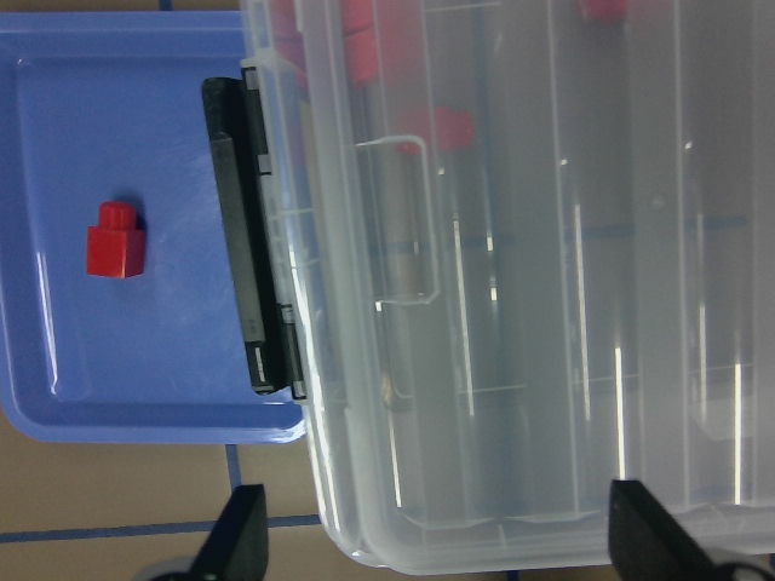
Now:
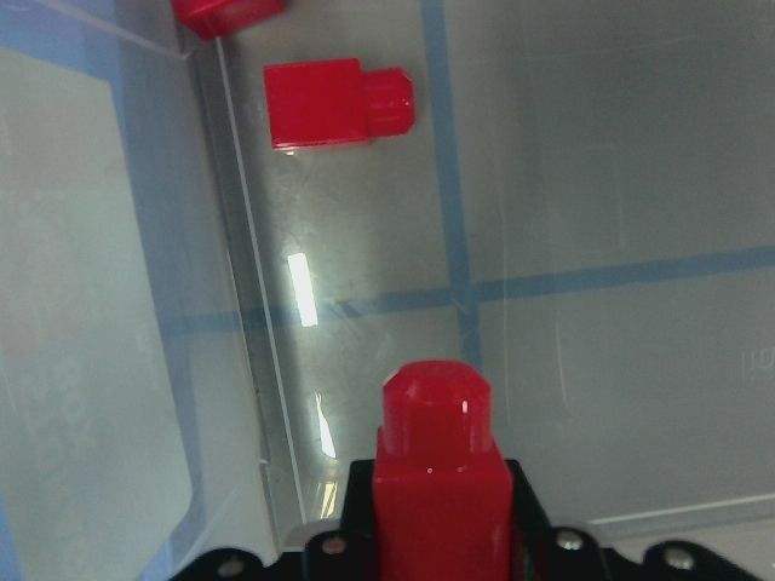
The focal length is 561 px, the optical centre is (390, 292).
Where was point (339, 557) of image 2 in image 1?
on the gripper
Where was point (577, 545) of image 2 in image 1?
on the gripper
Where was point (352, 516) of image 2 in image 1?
on the gripper
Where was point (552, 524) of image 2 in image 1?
on the gripper
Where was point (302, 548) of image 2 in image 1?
on the gripper
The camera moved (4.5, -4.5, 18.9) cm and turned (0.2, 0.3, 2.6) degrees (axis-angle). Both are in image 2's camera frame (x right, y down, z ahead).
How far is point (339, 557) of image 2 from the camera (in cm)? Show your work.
Match in image 1: it moves with the camera, so can't triangulate
Depth by eye ≈ 10.9 cm
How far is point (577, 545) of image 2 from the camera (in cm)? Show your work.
Match in image 1: it moves with the camera, so can't triangulate
Depth by eye ≈ 11.0 cm
